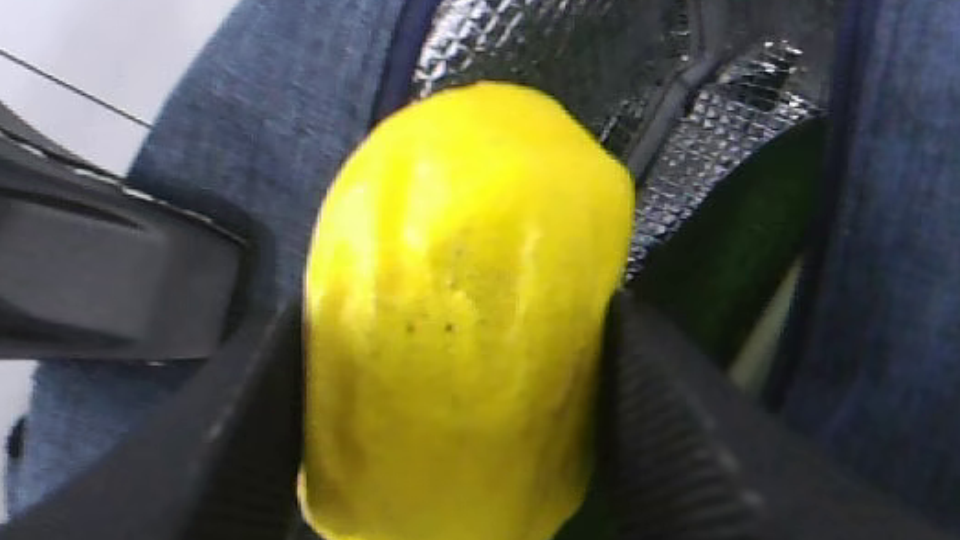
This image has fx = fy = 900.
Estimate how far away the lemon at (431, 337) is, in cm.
11.1
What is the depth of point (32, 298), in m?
0.148
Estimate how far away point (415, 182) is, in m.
0.104
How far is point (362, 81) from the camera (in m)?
0.142
